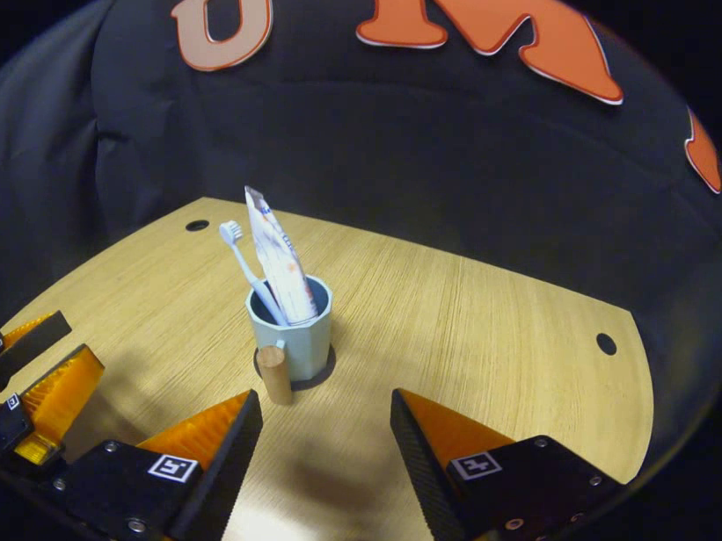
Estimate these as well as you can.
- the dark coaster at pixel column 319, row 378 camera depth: 25.6 cm
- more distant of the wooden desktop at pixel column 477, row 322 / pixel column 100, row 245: Pixel column 100, row 245
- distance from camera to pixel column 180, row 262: 37.6 cm
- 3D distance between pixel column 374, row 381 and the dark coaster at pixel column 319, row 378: 5.4 cm
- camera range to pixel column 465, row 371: 28.0 cm
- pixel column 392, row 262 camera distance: 45.3 cm
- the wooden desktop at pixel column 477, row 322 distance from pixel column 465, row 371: 9.2 cm
